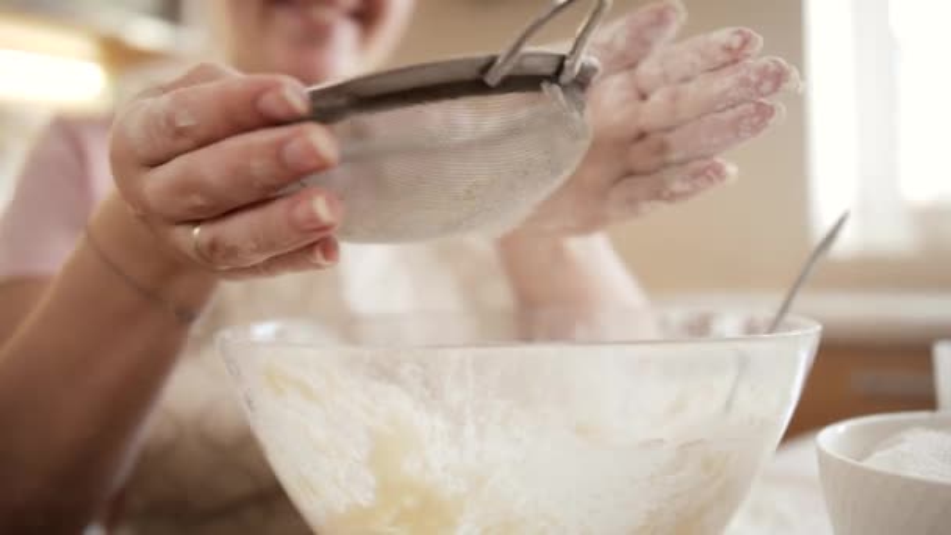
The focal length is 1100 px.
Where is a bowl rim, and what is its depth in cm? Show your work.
Location: (792, 330)
Opposite edges: (219, 335), (820, 326)
Span in the image = √((820 - 219)² + (335 - 326)²) = 601 px
Physical span ≈ 24.5 cm
Distance = focal length · physical span / span in the image = 1100 · 24.5 / 601 = 44.8 cm
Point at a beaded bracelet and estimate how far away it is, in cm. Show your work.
Location: (141, 290)
Opposite edges: (85, 233), (193, 323)
Span in the image = √((193 - 85)² + (323 - 233)²) = 141 px
Physical span ≈ 7.1 cm
Distance = focal length · physical span / span in the image = 1100 · 7.1 / 141 = 55.4 cm
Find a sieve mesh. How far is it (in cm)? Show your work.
Location: (454, 161)
Opposite edges: (307, 183), (588, 130)
Span in the image = √((588 - 307)² + (183 - 130)²) = 286 px
Physical span ≈ 11.1 cm
Distance = focal length · physical span / span in the image = 1100 · 11.1 / 286 = 42.7 cm
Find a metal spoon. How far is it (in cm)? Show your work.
Location: (792, 294)
Opposite edges: (726, 410), (846, 210)
Span in the image = √((846 - 726)² + (410 - 210)²) = 233 px
Physical span ≈ 10.3 cm
Distance = focal length · physical span / span in the image = 1100 · 10.3 / 233 = 48.6 cm
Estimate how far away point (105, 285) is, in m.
0.546
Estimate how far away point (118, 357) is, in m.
0.576
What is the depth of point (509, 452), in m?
0.384
